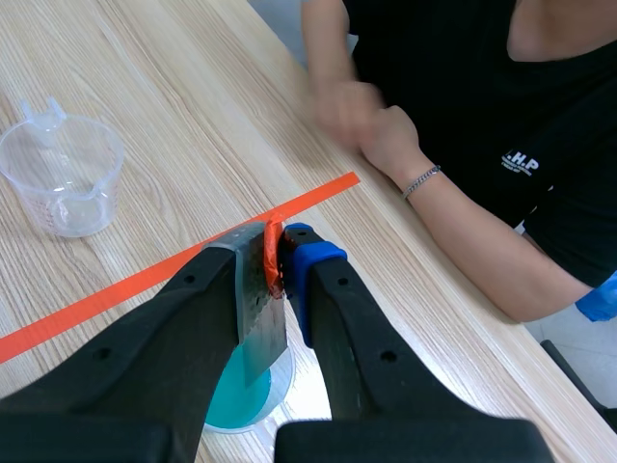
camera to the point at (285,31) distance pls
I need it in inches.

32.9 inches

Who's farther from the camera here, the point at (524,360) or the point at (221,341)?

the point at (524,360)

the depth at the point at (542,358)? I need it in inches.

19.2 inches

How far do you reckon the point at (396,162) is from the point at (524,360)? I need it in inches.

12.0 inches

Is the point at (7,139) more distant from the camera than 30 inches? Answer yes or no.

no

Which of the point at (396,162) and the point at (542,62) is at the front, depth-wise?

the point at (542,62)

In the actual world, the point at (7,139) is how far from the point at (542,358)? I need it in inches.

24.9 inches

